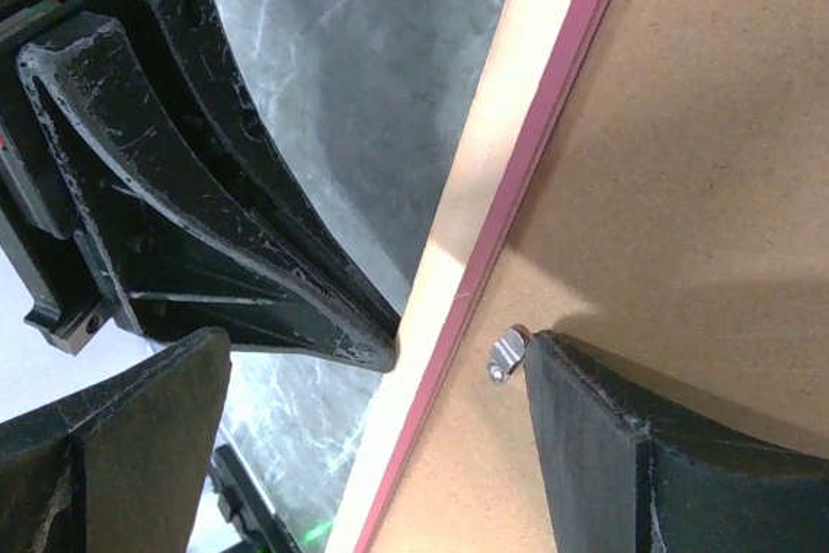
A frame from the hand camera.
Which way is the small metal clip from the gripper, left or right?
Right.
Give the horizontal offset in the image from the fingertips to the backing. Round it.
Right: 7 cm.
